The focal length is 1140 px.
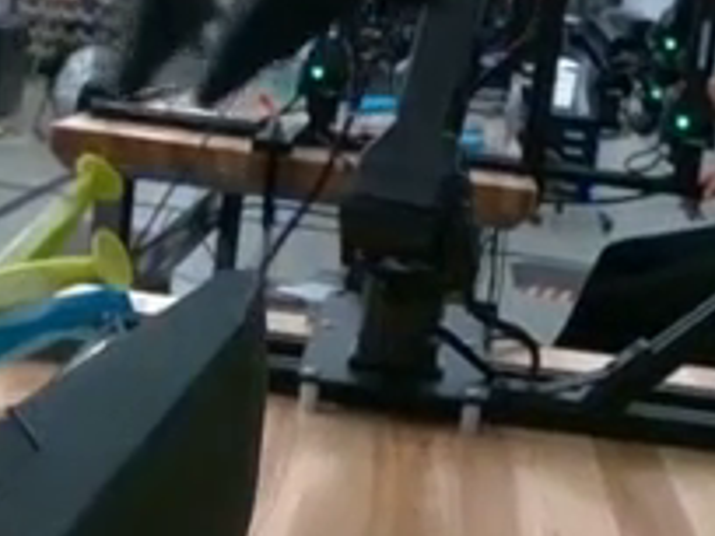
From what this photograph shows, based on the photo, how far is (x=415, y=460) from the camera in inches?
28.15

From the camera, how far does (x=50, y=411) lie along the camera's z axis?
7.8cm

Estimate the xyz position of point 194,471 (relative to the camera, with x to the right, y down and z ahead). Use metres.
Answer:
(-0.011, 0.014, 0.083)

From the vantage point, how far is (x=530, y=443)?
762 mm

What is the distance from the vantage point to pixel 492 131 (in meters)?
2.055

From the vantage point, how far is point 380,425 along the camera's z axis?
29.86 inches

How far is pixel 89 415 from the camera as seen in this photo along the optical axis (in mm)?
77

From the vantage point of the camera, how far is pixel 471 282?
808mm

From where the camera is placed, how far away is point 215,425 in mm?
87

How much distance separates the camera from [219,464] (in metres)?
0.089
